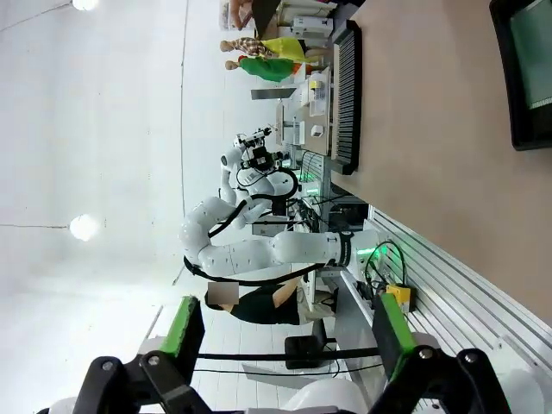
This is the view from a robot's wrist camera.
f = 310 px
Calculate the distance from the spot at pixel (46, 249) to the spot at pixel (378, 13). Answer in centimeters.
648.3 centimeters
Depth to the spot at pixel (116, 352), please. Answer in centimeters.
310.8 centimeters
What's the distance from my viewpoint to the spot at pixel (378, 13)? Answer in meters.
0.662 meters
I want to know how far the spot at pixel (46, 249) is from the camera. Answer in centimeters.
485.7 centimeters
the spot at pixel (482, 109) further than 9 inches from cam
yep
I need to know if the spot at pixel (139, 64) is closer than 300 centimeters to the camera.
nope
